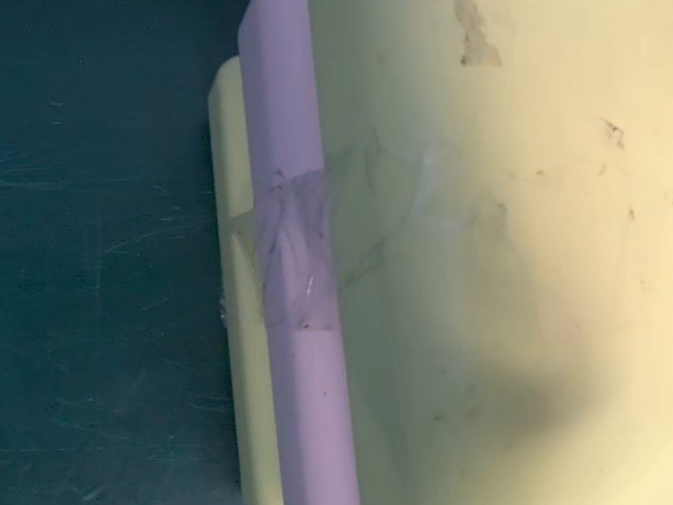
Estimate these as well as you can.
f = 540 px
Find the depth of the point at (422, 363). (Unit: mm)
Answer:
approx. 110 mm
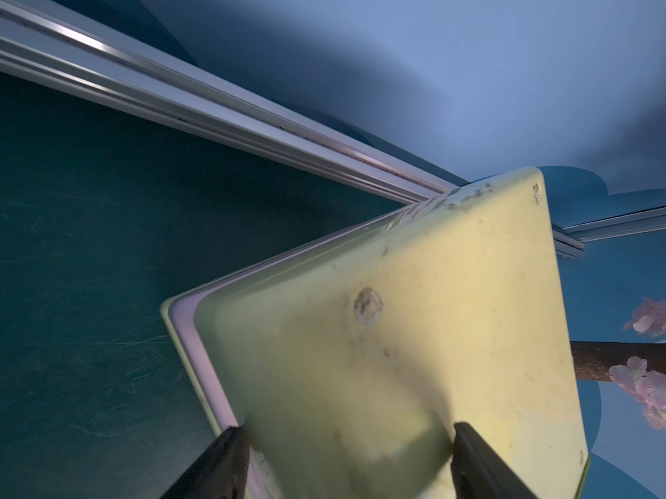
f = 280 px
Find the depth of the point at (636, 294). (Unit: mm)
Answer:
approx. 528 mm
